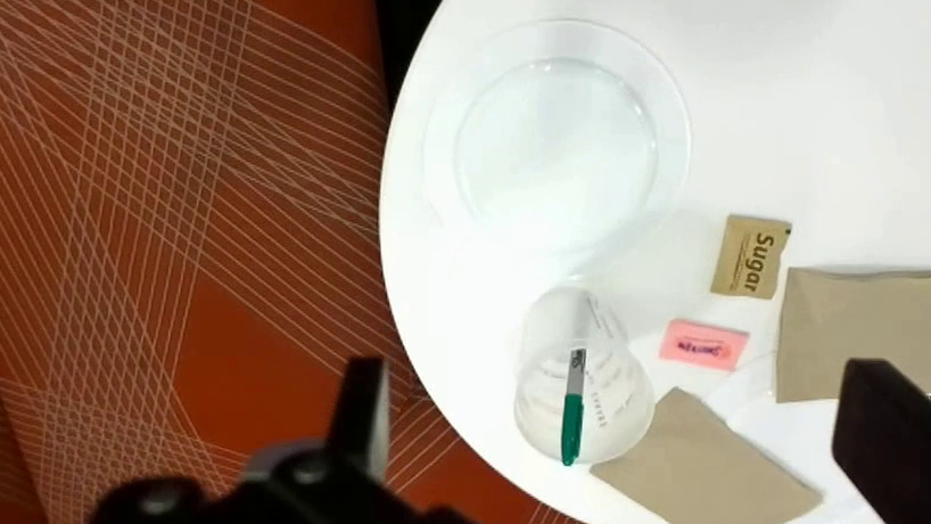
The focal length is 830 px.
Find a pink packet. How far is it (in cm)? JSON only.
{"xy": [701, 345], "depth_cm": 65.1}
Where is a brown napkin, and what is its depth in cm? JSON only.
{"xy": [697, 473], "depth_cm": 69.9}
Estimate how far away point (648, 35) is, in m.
0.55
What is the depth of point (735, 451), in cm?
68.8
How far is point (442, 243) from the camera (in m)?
0.62
